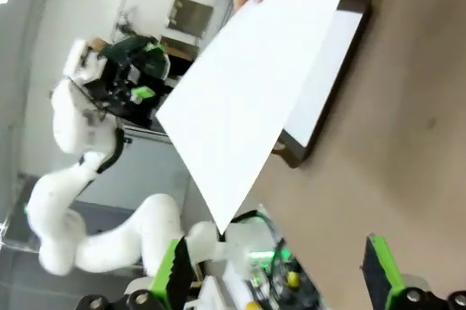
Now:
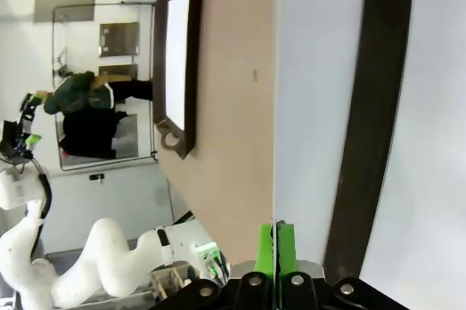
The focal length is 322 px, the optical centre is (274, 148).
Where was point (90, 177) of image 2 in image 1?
hidden
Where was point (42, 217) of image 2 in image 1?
[97, 172]
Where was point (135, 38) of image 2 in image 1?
[205, 22]
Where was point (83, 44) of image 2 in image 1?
[153, 8]
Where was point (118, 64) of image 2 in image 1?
[181, 40]
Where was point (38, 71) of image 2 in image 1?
[102, 19]
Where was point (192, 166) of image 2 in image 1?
[296, 178]
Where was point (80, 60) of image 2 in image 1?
[146, 23]
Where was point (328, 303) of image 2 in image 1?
on the gripper
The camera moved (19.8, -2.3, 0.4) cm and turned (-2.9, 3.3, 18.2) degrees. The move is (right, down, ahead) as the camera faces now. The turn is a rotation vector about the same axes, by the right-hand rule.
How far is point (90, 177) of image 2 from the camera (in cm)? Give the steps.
Same point in image 1: hidden, so can't triangulate
Depth ~ 413.1 cm
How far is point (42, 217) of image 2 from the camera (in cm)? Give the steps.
Same point in image 1: (97, 172)
Lens distortion: too large to triangulate
Depth ~ 74.3 cm
